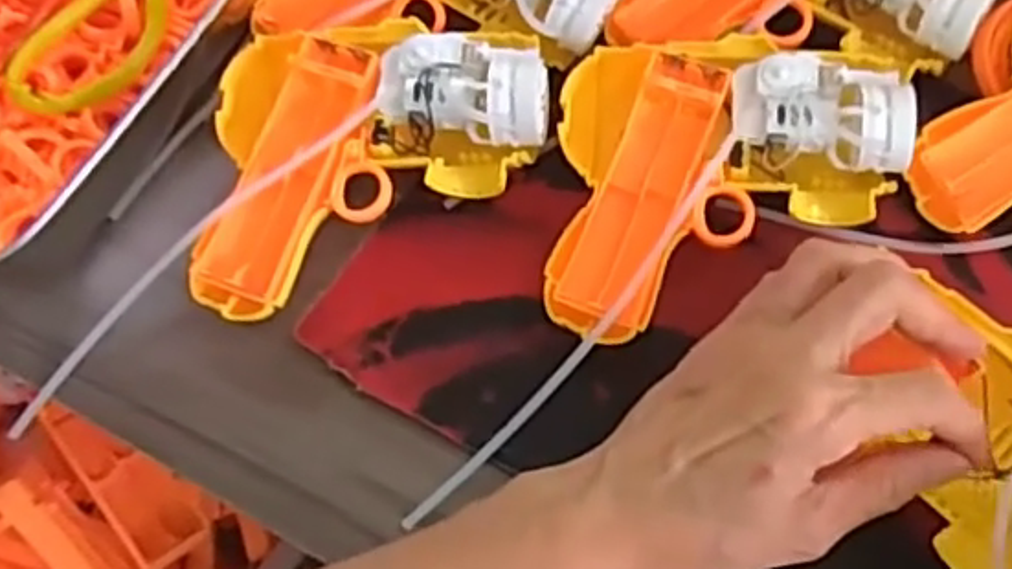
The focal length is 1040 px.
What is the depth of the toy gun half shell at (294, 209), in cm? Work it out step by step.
Opposite edges: (190, 259), (546, 67)
Actual size ≈ 16.0 cm
Size in the image = sqrt((546 - 190)^2 + (259 - 67)^2) = 404 px
Distance = focal length * actual size / size in the image = 1040 * 16.0 / 404 = 41.2 cm
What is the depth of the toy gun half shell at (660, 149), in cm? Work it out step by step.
Opposite edges: (581, 177), (884, 177)
Actual size ≈ 11.6 cm
Size in the image = 884 - 581 = 303 px
Distance = focal length * actual size / size in the image = 1040 * 11.6 / 303 = 39.8 cm
